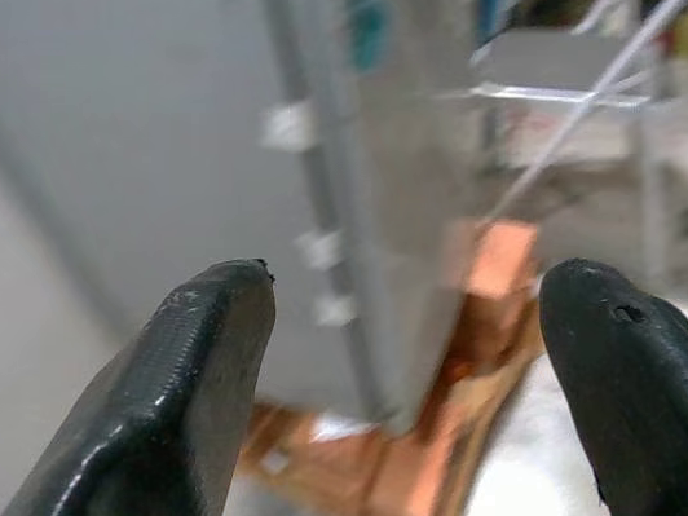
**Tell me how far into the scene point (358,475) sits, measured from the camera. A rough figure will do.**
30in.

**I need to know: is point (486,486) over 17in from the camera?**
Yes.

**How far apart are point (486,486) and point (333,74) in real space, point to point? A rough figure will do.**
29in.

